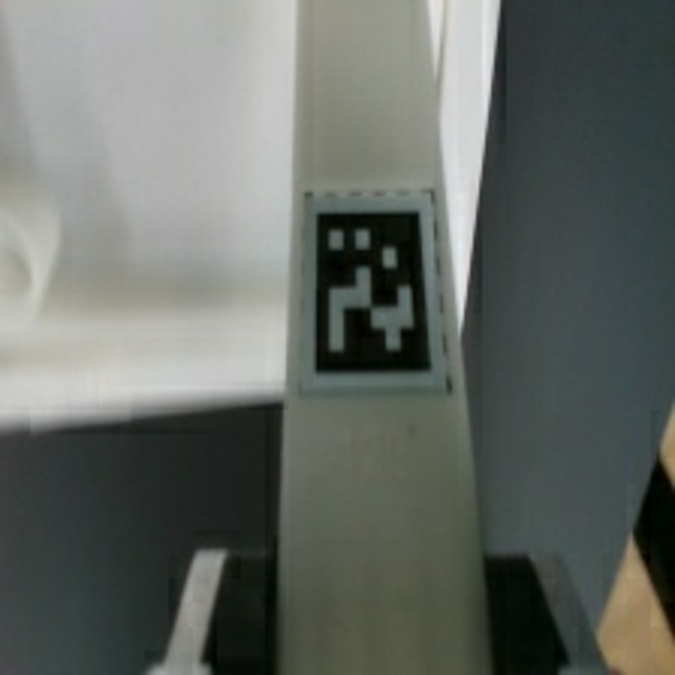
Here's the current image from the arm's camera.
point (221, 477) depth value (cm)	32.1
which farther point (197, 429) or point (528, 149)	point (197, 429)
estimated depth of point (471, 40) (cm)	19.9
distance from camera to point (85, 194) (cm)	23.1
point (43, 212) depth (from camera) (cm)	22.6
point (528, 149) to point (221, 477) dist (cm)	22.1
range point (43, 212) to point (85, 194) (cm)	1.9
